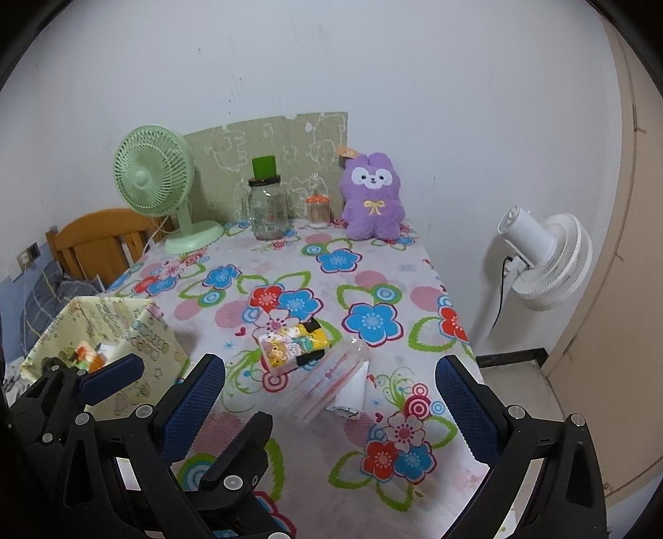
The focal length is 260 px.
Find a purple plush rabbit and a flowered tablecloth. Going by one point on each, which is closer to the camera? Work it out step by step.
Purple plush rabbit: pixel (373, 199), depth: about 51.4 cm
Flowered tablecloth: pixel (373, 282), depth: about 40.9 cm
Comparison: 40.9 < 51.4
Closer: flowered tablecloth
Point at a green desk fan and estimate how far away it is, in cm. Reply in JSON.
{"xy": [155, 182], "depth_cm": 40.6}
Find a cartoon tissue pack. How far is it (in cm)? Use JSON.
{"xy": [292, 341], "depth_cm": 27.5}
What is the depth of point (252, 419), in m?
0.102
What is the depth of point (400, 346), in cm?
29.4
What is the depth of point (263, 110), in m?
0.517
